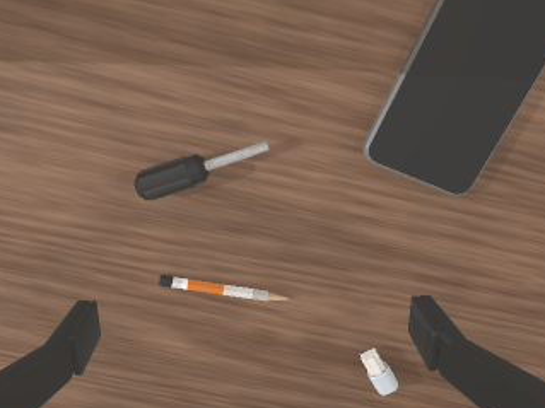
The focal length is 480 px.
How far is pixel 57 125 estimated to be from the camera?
0.279 meters

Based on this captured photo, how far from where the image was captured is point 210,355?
346 mm

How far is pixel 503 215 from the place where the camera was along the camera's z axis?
0.316 metres

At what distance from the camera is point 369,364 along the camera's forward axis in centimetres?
34.0

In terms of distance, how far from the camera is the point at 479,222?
0.317 meters

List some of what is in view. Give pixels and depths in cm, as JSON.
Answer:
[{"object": "phone", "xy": [484, 46], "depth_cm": 26.8}, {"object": "plug", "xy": [380, 373], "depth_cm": 34.3}, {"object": "pencil", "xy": [219, 289], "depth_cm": 31.8}, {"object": "screwdriver", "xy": [187, 173], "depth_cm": 27.5}]

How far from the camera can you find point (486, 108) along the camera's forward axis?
0.281 m

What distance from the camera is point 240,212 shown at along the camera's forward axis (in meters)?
0.306
